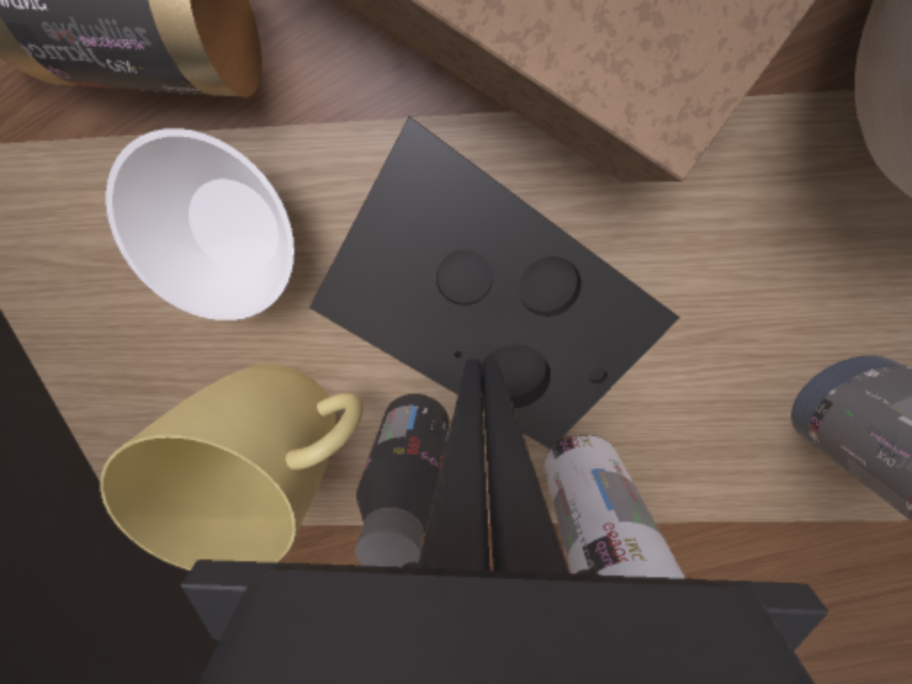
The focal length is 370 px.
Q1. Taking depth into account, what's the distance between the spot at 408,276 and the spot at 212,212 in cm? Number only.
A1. 11

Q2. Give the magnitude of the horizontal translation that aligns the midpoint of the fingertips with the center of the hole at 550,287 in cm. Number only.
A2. 5

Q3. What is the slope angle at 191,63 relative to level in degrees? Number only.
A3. 45

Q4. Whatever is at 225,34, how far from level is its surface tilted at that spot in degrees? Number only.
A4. 90

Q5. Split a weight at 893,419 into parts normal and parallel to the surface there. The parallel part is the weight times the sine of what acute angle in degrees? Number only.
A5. 90

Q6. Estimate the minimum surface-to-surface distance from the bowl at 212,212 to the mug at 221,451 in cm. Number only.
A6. 4

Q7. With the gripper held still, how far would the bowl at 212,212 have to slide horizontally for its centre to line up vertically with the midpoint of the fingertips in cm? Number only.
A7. 15

